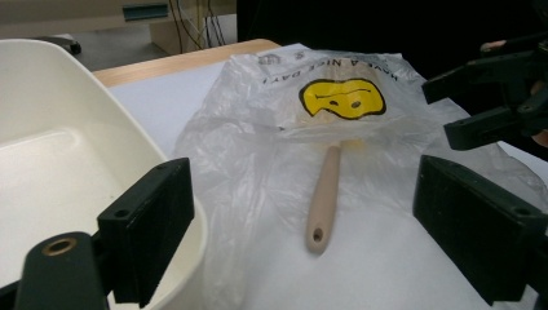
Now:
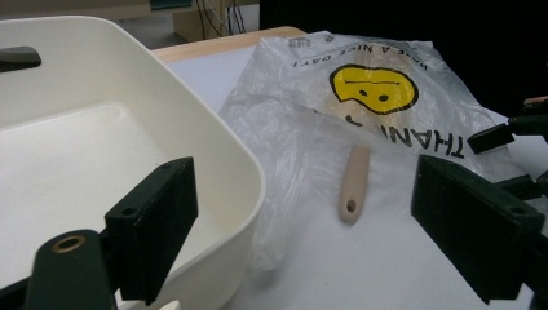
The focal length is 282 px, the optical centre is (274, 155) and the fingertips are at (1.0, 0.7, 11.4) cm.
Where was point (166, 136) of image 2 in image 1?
[119, 165]
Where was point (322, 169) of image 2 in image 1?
[289, 194]
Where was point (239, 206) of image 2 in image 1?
[190, 247]
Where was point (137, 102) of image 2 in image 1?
[90, 129]
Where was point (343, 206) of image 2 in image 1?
[309, 234]
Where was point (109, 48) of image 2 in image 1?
[57, 73]
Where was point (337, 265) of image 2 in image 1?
[303, 302]
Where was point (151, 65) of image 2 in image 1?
[95, 90]
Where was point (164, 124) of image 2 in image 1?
[116, 155]
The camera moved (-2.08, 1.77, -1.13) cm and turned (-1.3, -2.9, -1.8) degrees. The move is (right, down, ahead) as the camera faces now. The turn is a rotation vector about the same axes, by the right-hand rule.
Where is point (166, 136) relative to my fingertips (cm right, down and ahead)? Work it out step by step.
Match in image 1: (119, 165)
Lens distortion: small
Without the rotation = (119, 165) rotated by (1.3, 2.9, 1.8) degrees = (137, 154)
Disparity in x = 137 - 166 = -29 px
Pixels from centre = 137 - 274 = -137 px
Depth = (focal length * move right - pixels from centre * move ahead) / disparity = (282 * (-2.08) - (-137) * (-1.13)) / (-29) = (-586.56 - 154.81) / (-29) = -741.37 / (-29) = 25.6 cm
Right of the camera = (x - centre x) * depth / focal length = (166 - 274) * 25.6 / 282 = -9.8 cm
Down from the camera = (y - centre y) * depth / focal length = (136 - 155) * 25.6 / 282 = -1.7 cm
Offset = (right, down, depth) - fingertips = (-9.8, -1.7, 25.6) - (1.0, 0.7, 11.4) = (-10.8, -2.4, 14.2) cm
Between the fingers? no
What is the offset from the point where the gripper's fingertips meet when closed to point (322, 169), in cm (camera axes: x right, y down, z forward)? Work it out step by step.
Match in image 1: (289, 194)
Lens distortion: small
Without the rotation = (289, 194) rotated by (1.3, 2.9, 1.8) degrees = (302, 188)
Disparity in x = 302 - 322 = -20 px
Pixels from centre = 302 - 274 = 28 px
Depth = (focal length * move right - pixels from centre * move ahead) / disparity = (282 * (-2.08) - 28 * (-1.13)) / (-20) = (-586.56 - (-31.64)) / (-20) = -554.92 / (-20) = 27.7 cm
Right of the camera = (x - centre x) * depth / focal length = (322 - 274) * 27.7 / 282 = 4.7 cm
Down from the camera = (y - centre y) * depth / focal length = (169 - 155) * 27.7 / 282 = 1.4 cm
Offset = (right, down, depth) - fingertips = (4.7, 1.4, 27.7) - (1.0, 0.7, 11.4) = (3.7, 0.7, 16.3) cm
Between the fingers? no
